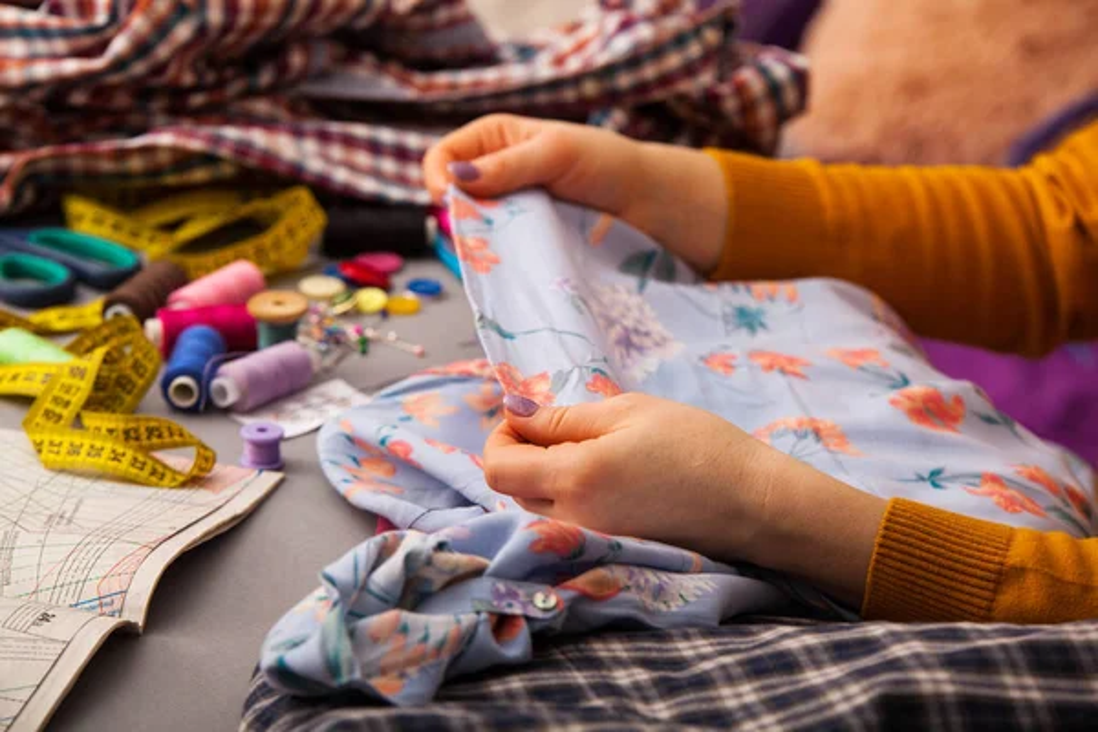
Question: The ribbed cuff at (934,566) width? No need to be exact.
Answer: roughly 7 cm

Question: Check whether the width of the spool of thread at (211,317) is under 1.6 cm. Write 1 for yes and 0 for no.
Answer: 0

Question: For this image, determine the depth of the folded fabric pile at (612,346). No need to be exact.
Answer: Roughly 93 cm.

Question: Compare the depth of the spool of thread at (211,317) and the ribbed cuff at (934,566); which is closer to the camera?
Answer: The ribbed cuff, it seems.

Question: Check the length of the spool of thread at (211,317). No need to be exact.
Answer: Maybe 7 cm.

